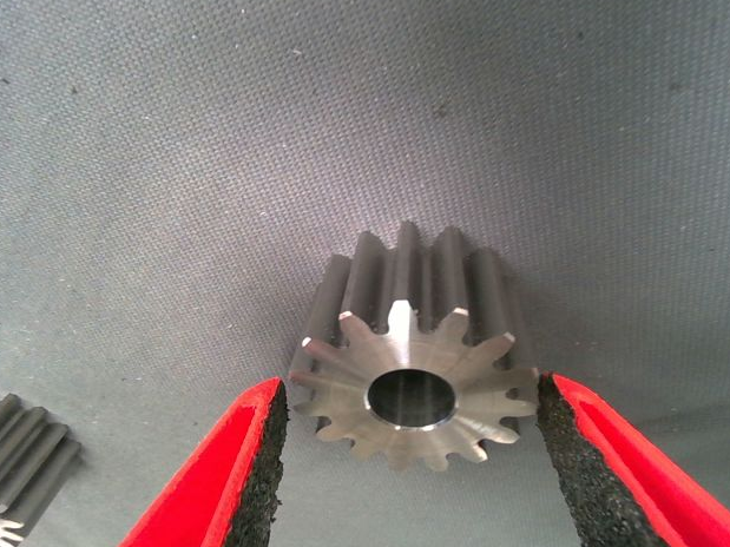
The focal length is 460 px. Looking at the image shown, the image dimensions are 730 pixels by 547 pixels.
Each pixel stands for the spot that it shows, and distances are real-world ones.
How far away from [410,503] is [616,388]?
70 mm

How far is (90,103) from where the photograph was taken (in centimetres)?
7.7

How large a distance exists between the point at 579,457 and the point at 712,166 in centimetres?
5.6

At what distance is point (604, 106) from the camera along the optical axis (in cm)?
6.8

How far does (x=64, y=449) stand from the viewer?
0.436ft

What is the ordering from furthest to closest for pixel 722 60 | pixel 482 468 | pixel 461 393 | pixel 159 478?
pixel 159 478
pixel 482 468
pixel 461 393
pixel 722 60

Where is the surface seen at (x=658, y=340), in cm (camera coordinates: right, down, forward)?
(5.9, 1.3, 9.0)

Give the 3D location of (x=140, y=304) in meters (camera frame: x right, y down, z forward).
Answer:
(-0.050, 0.007, 0.101)

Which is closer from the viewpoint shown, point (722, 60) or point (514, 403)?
point (722, 60)

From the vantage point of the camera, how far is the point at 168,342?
107mm

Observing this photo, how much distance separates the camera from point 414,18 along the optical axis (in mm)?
65

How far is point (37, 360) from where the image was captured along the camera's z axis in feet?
0.38

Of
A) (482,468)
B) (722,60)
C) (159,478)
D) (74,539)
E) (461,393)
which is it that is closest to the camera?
(722,60)

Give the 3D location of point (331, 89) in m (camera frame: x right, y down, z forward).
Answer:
(-0.005, -0.029, 0.072)

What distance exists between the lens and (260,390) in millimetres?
104

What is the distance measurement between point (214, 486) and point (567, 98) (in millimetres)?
82

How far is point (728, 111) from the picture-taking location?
6.6 centimetres

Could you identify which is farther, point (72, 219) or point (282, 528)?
point (282, 528)

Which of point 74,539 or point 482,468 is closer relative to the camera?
point 482,468

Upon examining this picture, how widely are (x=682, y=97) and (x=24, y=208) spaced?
0.387 feet

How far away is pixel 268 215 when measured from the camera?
8.5 centimetres

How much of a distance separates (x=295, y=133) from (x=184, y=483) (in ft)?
0.19
